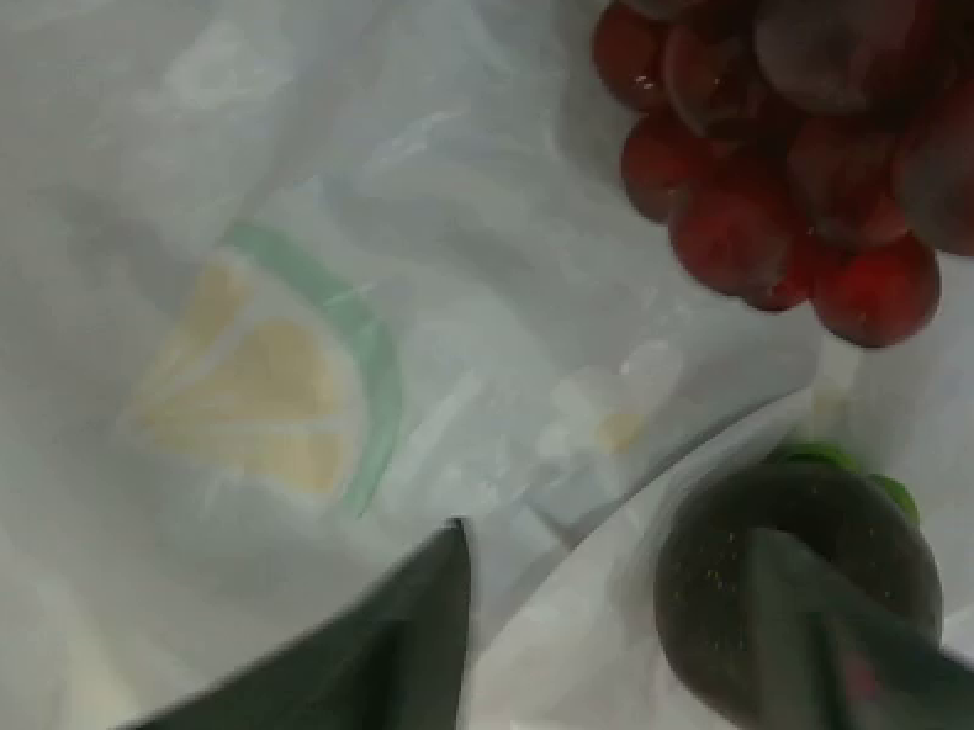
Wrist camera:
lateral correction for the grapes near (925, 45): right
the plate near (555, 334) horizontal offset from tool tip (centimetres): Not found.
